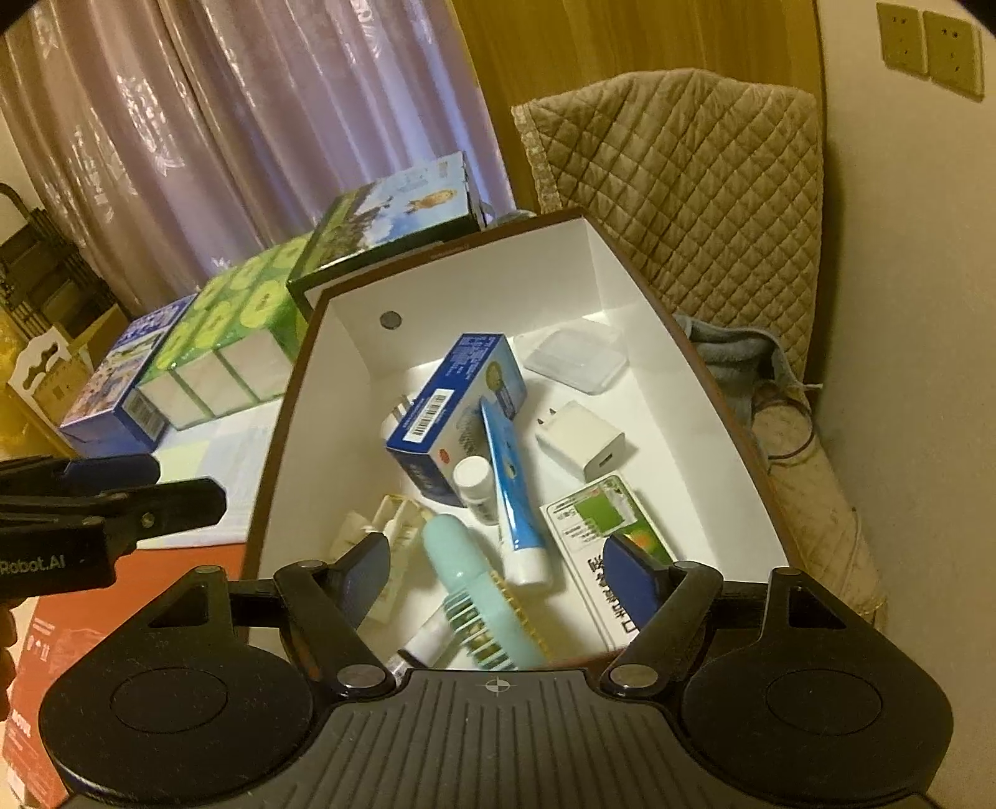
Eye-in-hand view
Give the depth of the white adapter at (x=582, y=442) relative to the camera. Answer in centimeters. That's 31.8 centimeters.
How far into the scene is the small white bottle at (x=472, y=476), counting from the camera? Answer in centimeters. Approximately 29.7 centimeters.
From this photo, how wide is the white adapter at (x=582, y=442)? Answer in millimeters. I'd estimate 61 millimeters.
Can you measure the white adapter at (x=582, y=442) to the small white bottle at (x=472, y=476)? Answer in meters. Approximately 0.081 meters.
